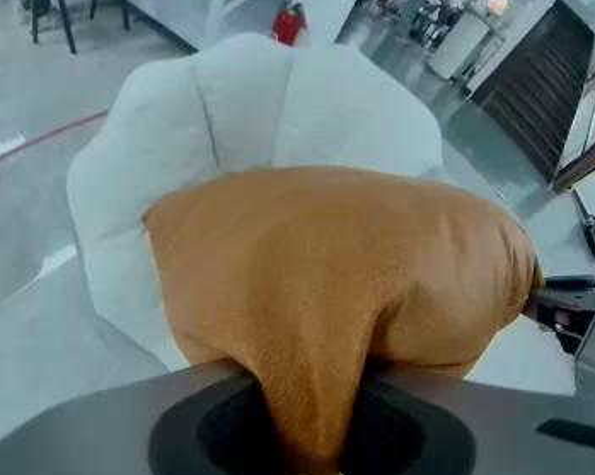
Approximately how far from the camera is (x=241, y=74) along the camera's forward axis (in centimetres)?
51.0

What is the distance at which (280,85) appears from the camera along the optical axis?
1.818ft

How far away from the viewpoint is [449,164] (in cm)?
123.0

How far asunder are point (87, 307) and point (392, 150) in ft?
2.770

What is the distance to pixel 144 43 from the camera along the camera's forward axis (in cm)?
112.2

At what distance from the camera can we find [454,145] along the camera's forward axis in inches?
47.42

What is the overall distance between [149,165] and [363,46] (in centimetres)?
179.6

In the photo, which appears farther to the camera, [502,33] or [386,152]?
[502,33]

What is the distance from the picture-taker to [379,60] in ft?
4.856

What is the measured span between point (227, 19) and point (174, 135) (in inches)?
42.10

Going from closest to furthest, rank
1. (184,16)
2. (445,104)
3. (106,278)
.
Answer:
(106,278) < (184,16) < (445,104)

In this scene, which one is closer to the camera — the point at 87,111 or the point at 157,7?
the point at 87,111

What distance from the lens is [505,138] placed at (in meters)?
2.063

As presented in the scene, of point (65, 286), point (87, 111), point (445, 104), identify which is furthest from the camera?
point (445, 104)

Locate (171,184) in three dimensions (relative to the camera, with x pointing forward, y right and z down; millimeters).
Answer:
(478, -252, -103)

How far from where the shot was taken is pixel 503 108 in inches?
89.34

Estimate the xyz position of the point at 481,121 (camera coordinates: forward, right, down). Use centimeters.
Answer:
(190.8, 167.9, -104.3)

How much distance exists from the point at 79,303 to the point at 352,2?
1.728 metres

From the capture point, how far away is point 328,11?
40.35 inches

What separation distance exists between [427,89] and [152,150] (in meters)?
1.936

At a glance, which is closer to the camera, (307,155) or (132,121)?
(132,121)

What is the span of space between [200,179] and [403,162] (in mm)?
473

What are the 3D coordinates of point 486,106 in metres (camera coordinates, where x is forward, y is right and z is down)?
(2.286, 2.129, -1.458)
